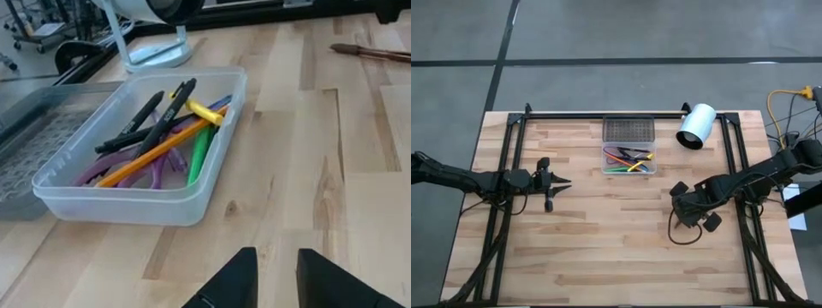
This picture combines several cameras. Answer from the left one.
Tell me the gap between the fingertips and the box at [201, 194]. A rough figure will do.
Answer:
16 centimetres
